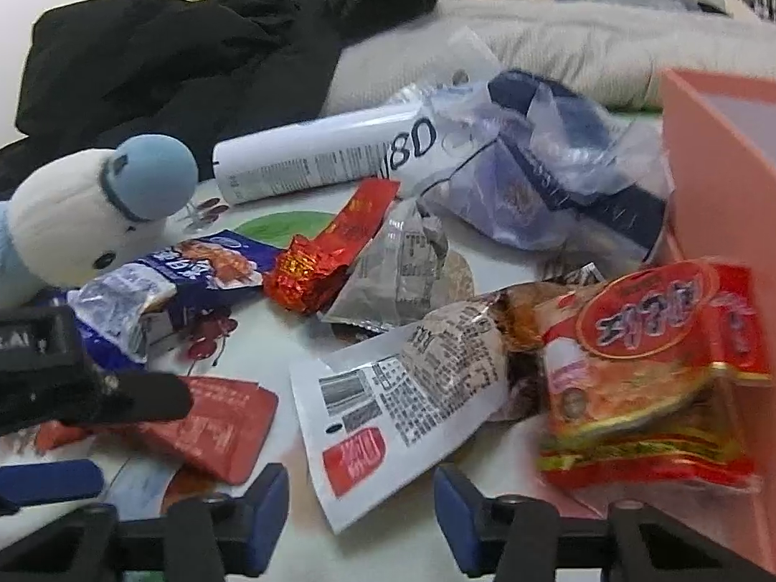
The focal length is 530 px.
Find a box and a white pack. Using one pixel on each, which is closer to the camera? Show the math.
Box: at (731, 207), depth ≈ 16.6 cm
White pack: at (394, 400), depth ≈ 22.7 cm
Comparison: 16.6 < 22.7
Closer to the camera: box
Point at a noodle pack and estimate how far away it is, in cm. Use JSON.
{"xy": [653, 372], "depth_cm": 15.9}
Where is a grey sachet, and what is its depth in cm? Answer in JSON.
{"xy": [409, 271], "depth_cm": 26.9}
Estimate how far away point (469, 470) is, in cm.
21.4
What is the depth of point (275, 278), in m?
0.326
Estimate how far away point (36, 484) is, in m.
0.196
